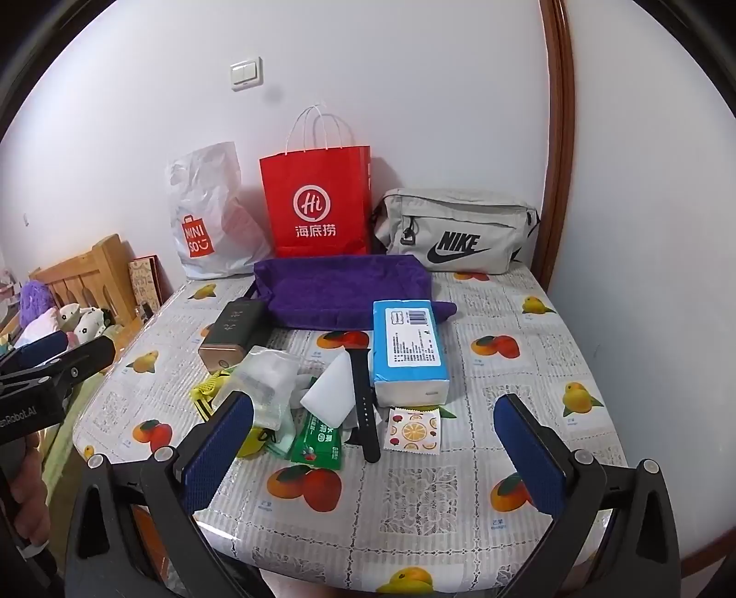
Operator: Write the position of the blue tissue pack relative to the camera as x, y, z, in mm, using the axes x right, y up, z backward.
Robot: (42, -67, -324)
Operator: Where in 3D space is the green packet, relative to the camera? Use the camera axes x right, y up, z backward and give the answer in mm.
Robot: (-64, -154, -295)
